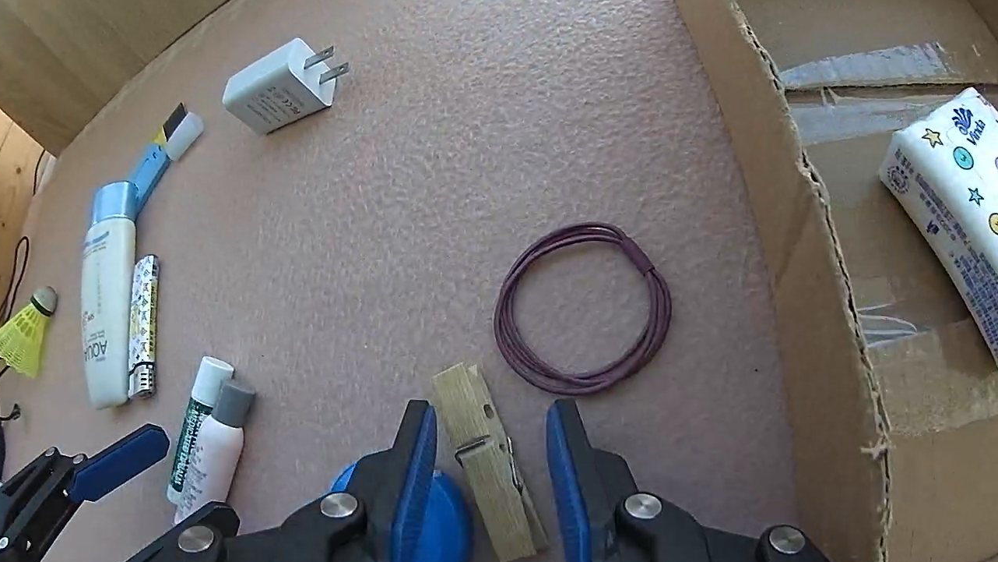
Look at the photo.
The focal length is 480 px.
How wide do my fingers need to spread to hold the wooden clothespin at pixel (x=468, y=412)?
15 mm
